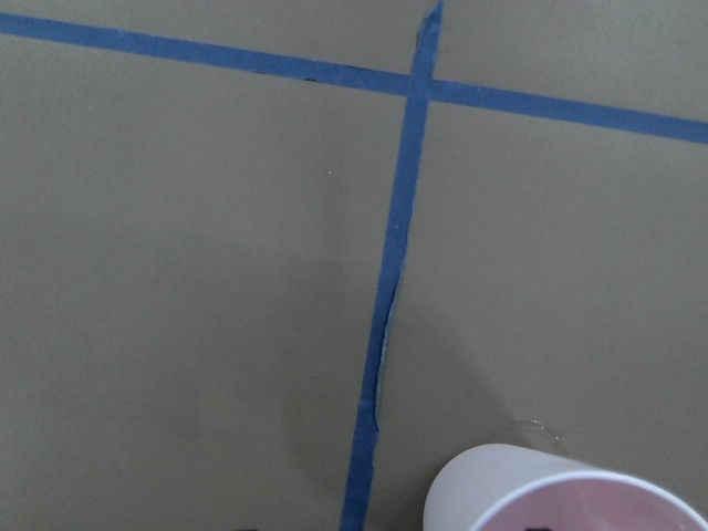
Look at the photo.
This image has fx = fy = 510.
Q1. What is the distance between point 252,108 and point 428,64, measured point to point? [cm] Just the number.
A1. 8.0

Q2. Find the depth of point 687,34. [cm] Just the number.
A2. 23.1

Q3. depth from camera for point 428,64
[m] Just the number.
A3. 0.228

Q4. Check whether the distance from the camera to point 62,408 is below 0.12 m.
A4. no

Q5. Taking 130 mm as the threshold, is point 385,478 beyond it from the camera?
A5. yes

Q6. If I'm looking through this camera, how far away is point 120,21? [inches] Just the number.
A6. 9.1

